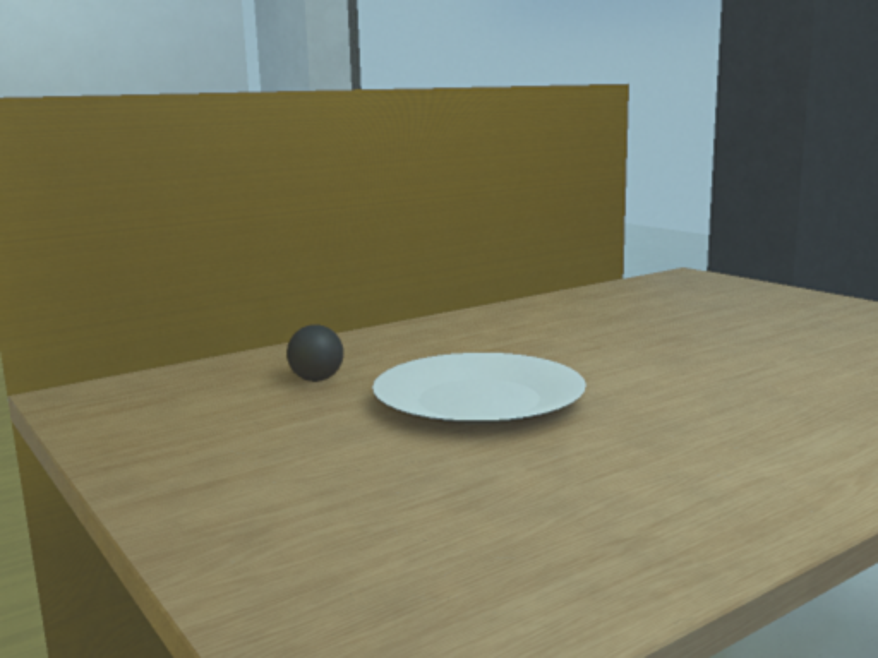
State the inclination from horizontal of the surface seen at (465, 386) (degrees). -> 1 degree
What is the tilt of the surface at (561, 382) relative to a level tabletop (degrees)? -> 22 degrees
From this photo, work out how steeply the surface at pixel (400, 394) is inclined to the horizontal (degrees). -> 21 degrees
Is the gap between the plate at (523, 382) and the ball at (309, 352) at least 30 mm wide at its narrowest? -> yes
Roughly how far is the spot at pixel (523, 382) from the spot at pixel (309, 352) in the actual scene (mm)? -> 243 mm
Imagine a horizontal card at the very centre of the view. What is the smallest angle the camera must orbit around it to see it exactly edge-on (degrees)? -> 15 degrees
